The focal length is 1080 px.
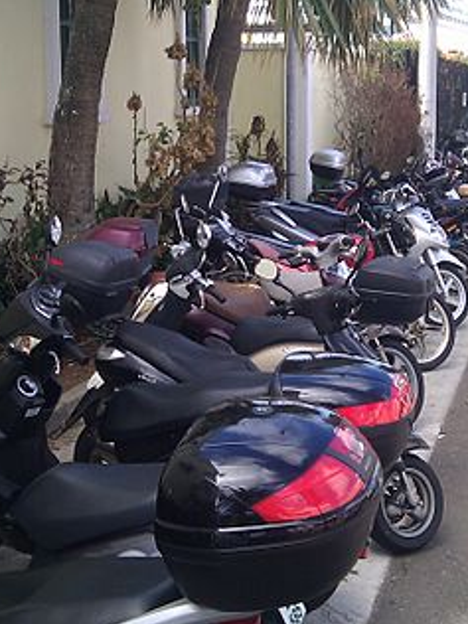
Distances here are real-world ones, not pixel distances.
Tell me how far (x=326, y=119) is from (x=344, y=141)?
706 millimetres

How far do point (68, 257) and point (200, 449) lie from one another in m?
1.80

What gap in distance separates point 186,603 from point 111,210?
23.1 ft

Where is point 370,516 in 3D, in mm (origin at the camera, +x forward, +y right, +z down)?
(2364, 295, 441)

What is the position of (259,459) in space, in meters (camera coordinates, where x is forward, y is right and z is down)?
(2.24, 0.05, 0.30)

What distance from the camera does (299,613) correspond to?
9.02 feet

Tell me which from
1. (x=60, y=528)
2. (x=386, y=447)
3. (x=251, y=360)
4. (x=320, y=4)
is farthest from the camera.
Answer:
(x=320, y=4)

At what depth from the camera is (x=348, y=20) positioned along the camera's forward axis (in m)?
7.33

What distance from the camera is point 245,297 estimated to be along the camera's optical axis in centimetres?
595

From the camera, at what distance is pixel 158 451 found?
409cm

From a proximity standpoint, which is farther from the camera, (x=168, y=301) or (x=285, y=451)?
(x=168, y=301)

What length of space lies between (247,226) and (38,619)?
21.7 feet

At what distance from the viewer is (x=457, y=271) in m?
8.68

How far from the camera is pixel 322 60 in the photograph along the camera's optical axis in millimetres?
8234

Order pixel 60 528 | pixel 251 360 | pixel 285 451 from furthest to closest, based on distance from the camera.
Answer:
pixel 251 360 > pixel 60 528 > pixel 285 451

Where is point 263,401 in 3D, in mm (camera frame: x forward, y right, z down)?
(2534, 70, 208)

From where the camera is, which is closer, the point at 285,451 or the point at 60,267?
the point at 285,451

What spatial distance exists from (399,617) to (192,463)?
7.14 feet

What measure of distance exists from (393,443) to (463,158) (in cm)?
1054

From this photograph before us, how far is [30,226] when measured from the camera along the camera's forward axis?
7558 millimetres

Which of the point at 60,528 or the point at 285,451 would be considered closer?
the point at 285,451

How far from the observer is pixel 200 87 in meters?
9.33

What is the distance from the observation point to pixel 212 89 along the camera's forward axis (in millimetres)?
9637
